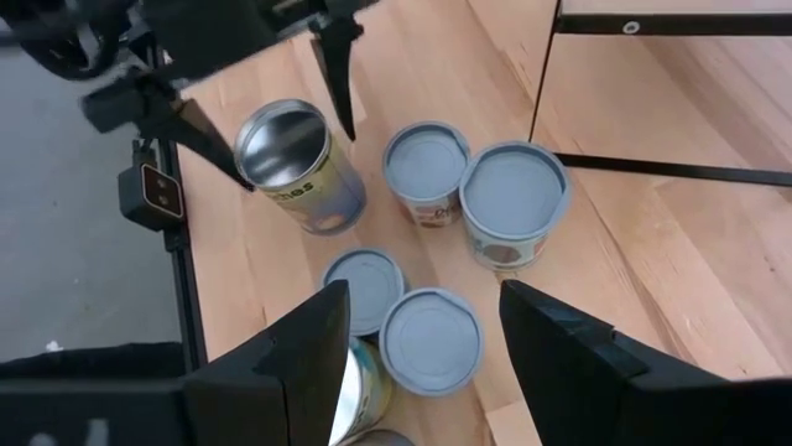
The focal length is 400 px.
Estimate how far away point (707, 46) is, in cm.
34.2
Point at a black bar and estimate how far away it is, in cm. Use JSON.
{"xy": [576, 24], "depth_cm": 20.2}
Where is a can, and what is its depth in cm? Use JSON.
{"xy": [290, 156], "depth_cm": 26.2}
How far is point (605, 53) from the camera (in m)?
0.36
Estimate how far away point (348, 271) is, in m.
0.30
